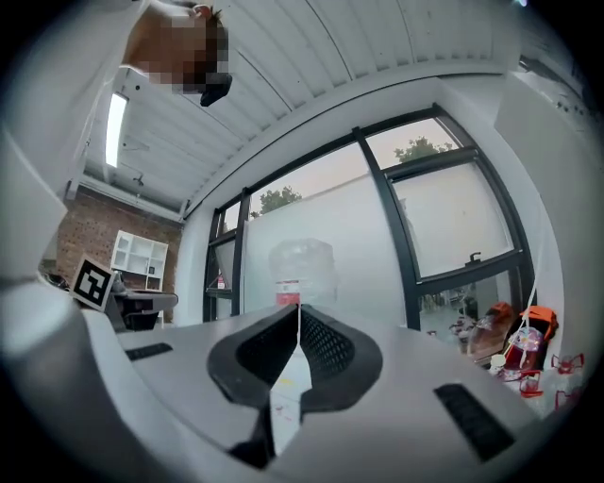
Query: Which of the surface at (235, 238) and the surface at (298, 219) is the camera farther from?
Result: the surface at (235, 238)
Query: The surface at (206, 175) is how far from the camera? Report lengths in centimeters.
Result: 207 cm
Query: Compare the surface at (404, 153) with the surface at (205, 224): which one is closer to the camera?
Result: the surface at (404, 153)
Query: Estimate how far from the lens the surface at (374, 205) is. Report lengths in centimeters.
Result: 103 cm
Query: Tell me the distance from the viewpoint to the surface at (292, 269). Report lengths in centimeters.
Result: 51 cm
